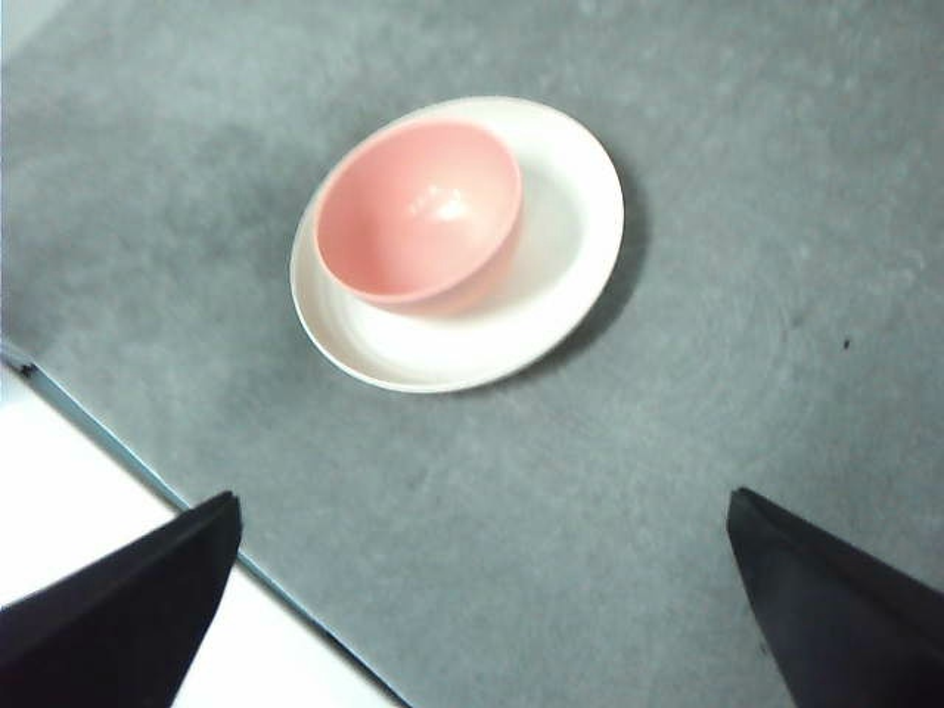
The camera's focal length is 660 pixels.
Question: Estimate how far the bowl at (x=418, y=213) sits to the left or right of the gripper tips. Roughly is fine. Don't use digits.
Answer: Left four centimetres.

Question: fingertips to the bowl, forward component along the approach axis only? Roughly is fine. Don't use digits.
Answer: Thirty-one centimetres.

Question: From the tips of the fingers, how far forward along the approach axis is the plate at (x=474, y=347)? Roughly is fine. Don't use digits.
Answer: Twenty-four centimetres.

